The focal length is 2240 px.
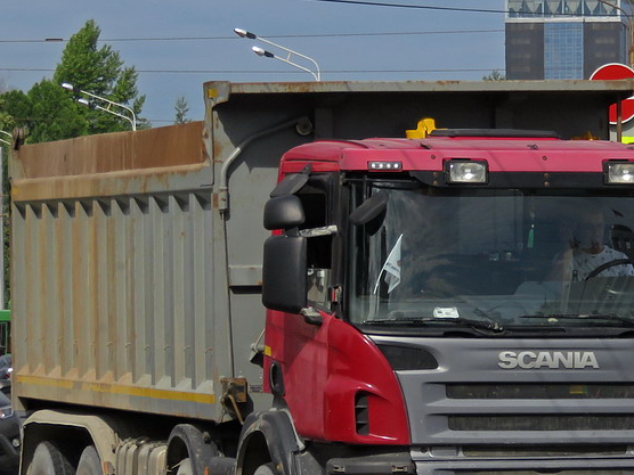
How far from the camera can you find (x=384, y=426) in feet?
34.9

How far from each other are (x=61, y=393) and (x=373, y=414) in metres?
5.05

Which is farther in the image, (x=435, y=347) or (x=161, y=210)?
(x=161, y=210)

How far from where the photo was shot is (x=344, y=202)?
1094 centimetres

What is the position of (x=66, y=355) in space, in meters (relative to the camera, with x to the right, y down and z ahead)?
(-1.69, 0.80, 15.20)

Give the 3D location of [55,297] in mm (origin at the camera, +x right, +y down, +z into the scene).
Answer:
(-1812, 419, 15598)

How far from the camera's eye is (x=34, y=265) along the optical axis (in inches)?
635

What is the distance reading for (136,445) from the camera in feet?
45.4

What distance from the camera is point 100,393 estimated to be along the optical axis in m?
14.3

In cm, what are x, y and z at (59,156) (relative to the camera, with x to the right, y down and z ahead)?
(-177, -56, 1555)

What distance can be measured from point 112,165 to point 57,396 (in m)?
1.90

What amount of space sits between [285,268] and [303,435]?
86 centimetres

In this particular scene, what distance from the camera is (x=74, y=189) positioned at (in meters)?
15.1

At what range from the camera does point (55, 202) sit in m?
15.6

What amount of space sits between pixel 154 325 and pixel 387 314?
2.94 metres

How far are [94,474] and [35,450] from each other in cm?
147

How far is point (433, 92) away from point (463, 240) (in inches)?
77.8

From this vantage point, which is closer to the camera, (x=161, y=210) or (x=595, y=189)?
(x=595, y=189)

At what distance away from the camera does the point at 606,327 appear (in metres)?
10.9

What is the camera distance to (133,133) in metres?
14.0
